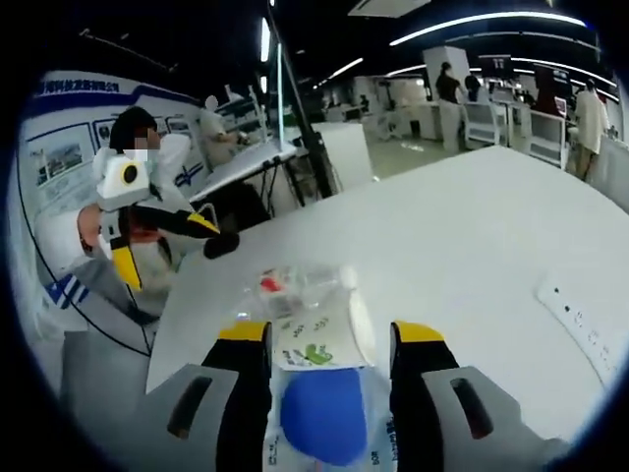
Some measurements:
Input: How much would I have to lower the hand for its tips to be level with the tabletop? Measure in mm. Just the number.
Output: 98
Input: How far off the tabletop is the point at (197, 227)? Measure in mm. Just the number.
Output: 138
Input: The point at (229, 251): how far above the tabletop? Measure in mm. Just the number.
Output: 0
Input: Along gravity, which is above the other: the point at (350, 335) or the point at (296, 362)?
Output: point at (350, 335)
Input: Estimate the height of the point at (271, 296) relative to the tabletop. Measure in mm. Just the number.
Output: 48
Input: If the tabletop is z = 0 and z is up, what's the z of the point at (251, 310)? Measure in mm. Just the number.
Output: 26
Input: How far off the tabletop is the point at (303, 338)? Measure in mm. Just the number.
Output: 72
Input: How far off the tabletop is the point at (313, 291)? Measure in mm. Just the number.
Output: 40
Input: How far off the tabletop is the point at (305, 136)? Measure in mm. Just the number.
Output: 148
